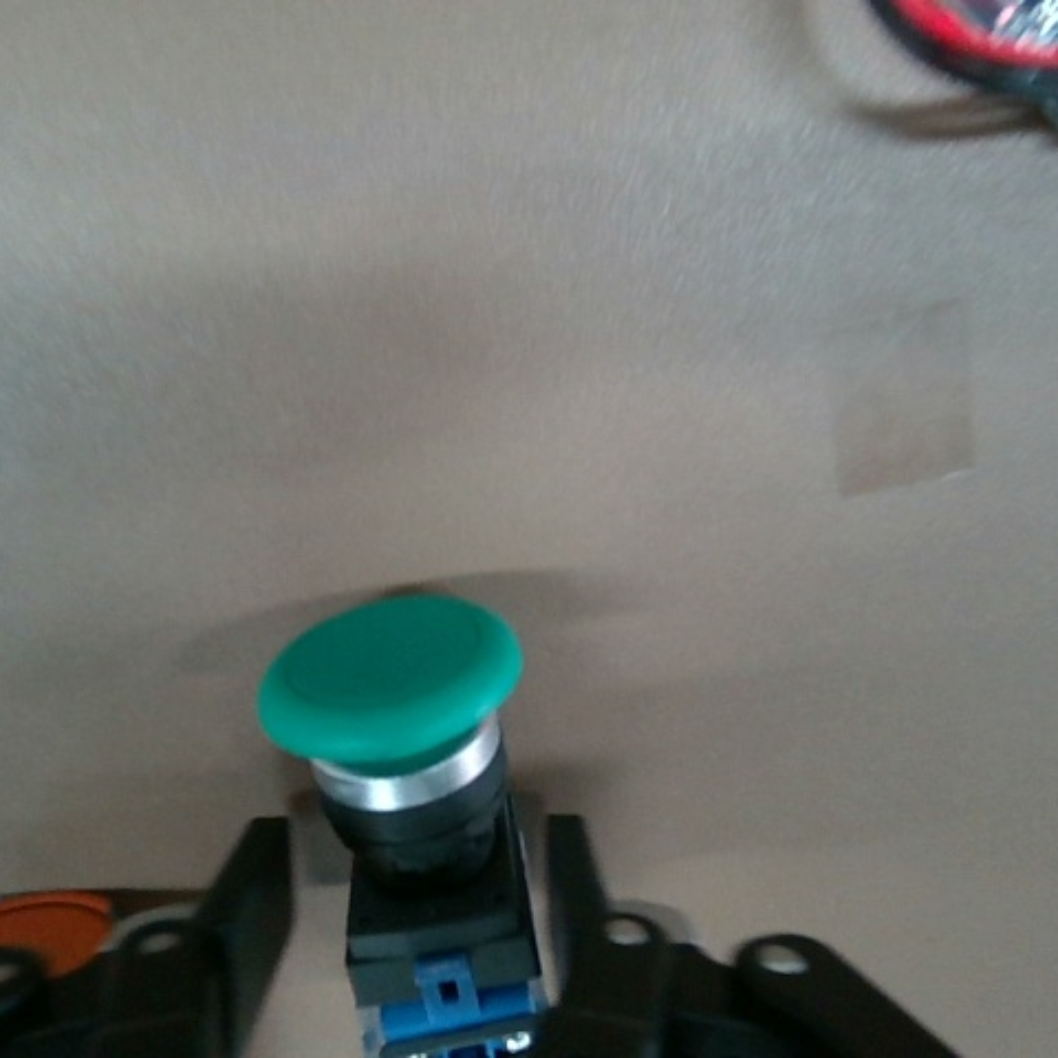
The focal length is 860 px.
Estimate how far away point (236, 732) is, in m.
0.155
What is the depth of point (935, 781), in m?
0.165
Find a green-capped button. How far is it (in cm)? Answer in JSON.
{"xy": [384, 684], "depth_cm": 12.3}
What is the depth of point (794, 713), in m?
0.160
